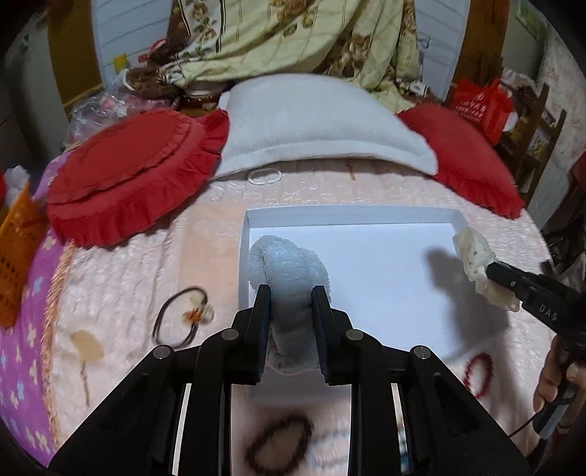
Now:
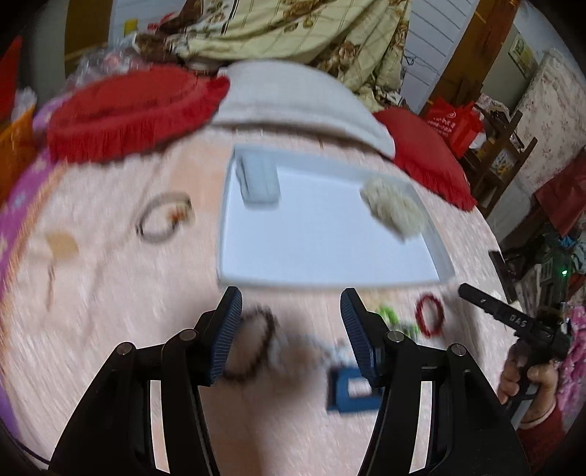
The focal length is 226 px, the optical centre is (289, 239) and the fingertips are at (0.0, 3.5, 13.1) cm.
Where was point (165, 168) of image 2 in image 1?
[173, 248]
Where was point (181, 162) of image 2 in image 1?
[188, 238]
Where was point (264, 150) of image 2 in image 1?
[285, 212]
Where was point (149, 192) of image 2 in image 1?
[160, 284]
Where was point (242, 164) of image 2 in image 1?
[261, 255]
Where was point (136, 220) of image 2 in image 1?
[151, 324]
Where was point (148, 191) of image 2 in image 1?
[159, 283]
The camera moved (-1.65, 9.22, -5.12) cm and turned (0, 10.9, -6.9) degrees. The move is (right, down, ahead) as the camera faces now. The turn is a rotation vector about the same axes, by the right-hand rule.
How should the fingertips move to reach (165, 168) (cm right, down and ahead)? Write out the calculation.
Match in image 1: (173, 248)
Lens distortion: too large to triangulate
Estimated depth ≈ 26.5 cm
Right of the camera ≈ -17.0 cm
Down from the camera ≈ -9.7 cm
Offset = (right, down, depth) − fingertips = (-17.0, -9.7, 26.5) − (0.0, 3.5, 13.1) = (-17.0, -13.2, 13.4) cm
Between the fingers? no
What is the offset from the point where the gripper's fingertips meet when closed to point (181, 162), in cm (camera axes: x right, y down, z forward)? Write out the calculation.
Match in image 1: (188, 238)
Lens distortion: too large to triangulate
Estimated depth ≈ 27.9 cm
Right of the camera ≈ -15.3 cm
Down from the camera ≈ -10.9 cm
Offset = (right, down, depth) − fingertips = (-15.3, -10.9, 27.9) − (0.0, 3.5, 13.1) = (-15.3, -14.4, 14.8) cm
Between the fingers? no
